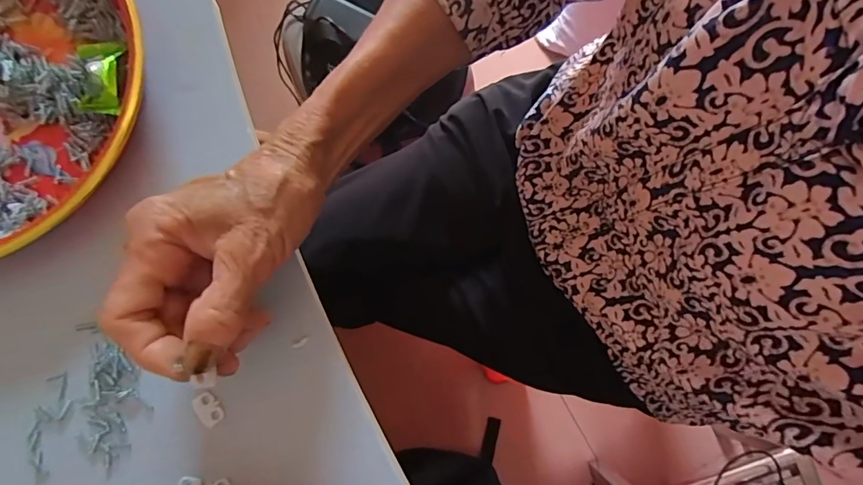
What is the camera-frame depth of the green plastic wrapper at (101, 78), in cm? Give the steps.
Edges: (101, 42), (101, 113)
Real span across the view ≈ 4.1 cm
Span in the image = 113 - 42 = 71 px
Focal length ≈ 480 px
Distance = focal length * real span / span in the image = 480 * 4.1 / 71 = 27.7 cm
